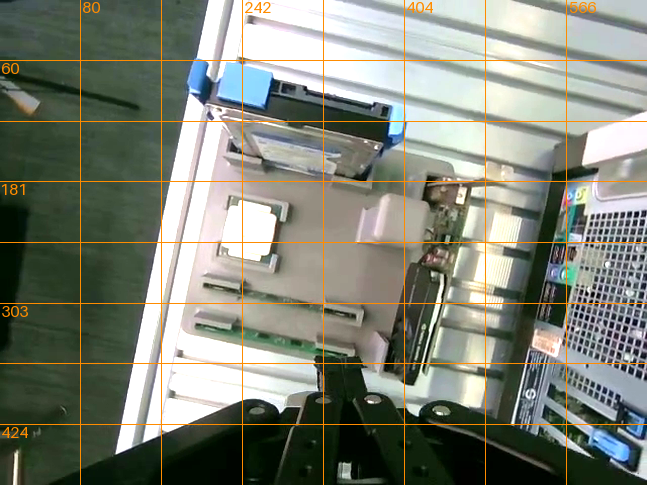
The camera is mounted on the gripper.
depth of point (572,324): 0.317 m
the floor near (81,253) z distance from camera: 1.194 m
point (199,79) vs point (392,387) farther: point (392,387)
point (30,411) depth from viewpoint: 1.196 m
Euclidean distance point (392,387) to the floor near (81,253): 1.145 m
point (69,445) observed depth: 1.200 m
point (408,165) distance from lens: 0.370 m
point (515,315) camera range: 0.379 m
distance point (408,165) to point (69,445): 1.372 m
